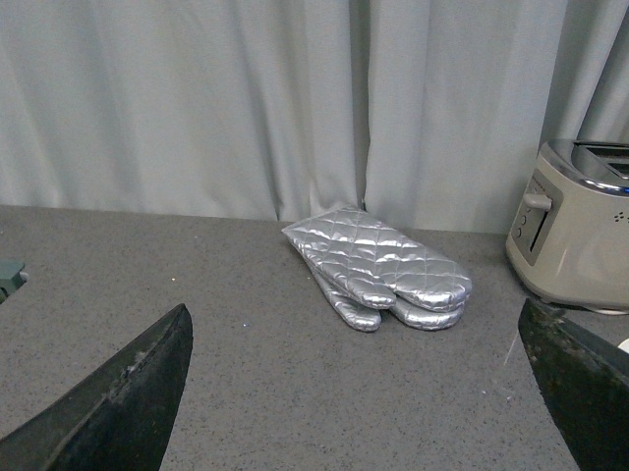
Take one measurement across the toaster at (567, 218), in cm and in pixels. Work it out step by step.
Physical size ~ 22.3 cm
Opposite edges: (567, 140), (567, 303)
Size in pixels = 303 - 140 = 163 px
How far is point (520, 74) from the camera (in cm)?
53.9
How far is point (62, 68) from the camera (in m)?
0.59
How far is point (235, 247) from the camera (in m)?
0.64
